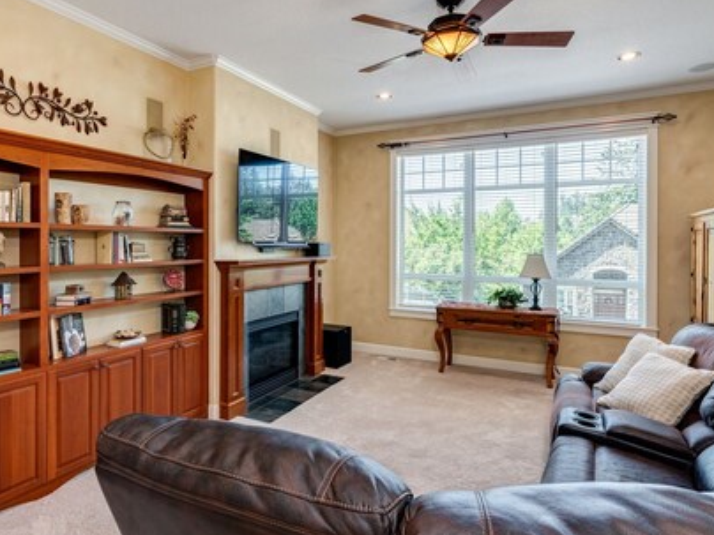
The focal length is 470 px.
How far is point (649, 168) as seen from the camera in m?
5.01

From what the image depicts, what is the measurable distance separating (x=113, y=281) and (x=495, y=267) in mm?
4132

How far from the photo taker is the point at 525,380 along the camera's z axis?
5230 millimetres

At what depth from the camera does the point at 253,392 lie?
4.32 meters

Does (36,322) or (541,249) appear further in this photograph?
(541,249)

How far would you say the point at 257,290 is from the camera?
4.29 metres

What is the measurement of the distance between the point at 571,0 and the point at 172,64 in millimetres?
2917

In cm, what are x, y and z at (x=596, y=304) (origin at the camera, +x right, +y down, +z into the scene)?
(250, 38, 531)

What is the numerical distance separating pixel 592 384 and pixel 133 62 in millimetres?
4051

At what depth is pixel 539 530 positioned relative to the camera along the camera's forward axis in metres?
0.71

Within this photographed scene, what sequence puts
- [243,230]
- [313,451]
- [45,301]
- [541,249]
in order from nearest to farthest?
[313,451]
[45,301]
[243,230]
[541,249]

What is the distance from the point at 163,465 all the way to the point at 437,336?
15.6 ft

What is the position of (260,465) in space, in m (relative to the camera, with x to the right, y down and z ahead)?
(-0.18, 0.36, 0.85)

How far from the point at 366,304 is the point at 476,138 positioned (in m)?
2.48

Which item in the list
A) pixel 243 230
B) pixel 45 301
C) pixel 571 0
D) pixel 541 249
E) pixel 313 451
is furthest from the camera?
pixel 541 249

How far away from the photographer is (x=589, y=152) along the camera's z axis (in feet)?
17.2

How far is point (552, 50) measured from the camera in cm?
377

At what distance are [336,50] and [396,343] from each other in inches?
148

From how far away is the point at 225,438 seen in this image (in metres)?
0.93

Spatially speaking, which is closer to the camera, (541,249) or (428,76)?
(428,76)

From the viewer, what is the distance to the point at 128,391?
3090 millimetres

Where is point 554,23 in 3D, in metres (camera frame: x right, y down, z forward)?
(1.34, -1.69, 3.32)
